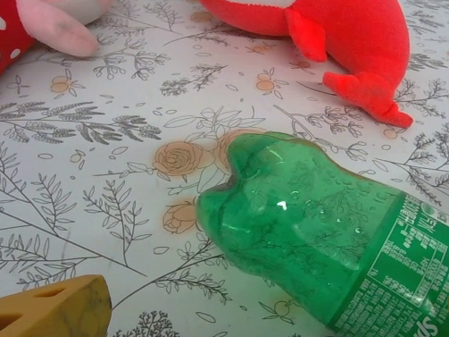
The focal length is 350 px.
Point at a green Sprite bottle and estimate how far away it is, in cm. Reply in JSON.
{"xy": [338, 245], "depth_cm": 11.9}
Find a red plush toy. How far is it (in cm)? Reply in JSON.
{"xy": [303, 8], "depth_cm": 24.4}
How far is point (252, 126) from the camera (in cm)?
22.8
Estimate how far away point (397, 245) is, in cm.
11.4
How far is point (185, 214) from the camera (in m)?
0.182
